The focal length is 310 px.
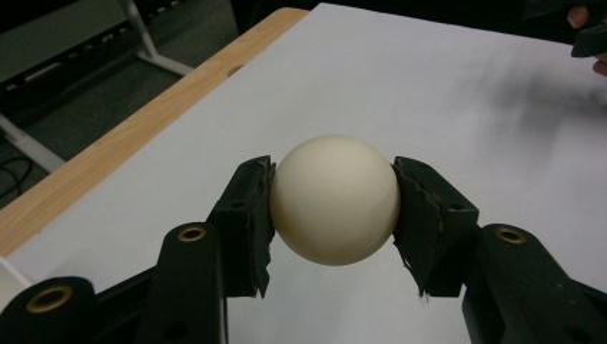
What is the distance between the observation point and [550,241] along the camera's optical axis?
27.5 cm

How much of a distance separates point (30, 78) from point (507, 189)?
2333 millimetres

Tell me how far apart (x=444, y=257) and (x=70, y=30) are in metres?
1.924

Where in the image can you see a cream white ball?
(334,198)

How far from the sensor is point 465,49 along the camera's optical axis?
1.583 feet

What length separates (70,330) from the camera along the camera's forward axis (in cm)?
5.0

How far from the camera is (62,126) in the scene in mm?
1483

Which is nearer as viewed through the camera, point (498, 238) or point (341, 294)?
point (498, 238)

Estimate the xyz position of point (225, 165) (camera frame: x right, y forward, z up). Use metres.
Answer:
(-0.091, 0.362, 0.008)

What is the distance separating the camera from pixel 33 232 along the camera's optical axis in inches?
13.62

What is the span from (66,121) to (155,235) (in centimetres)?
160.1

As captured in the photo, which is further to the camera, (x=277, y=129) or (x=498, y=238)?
(x=277, y=129)

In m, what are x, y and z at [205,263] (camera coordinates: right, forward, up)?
(-0.019, 0.062, -0.018)

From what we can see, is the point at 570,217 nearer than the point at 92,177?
Yes

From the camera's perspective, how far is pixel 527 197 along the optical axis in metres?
0.307

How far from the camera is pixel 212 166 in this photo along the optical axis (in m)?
0.361

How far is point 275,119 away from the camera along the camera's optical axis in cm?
40.9

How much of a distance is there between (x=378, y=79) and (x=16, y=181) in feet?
5.073
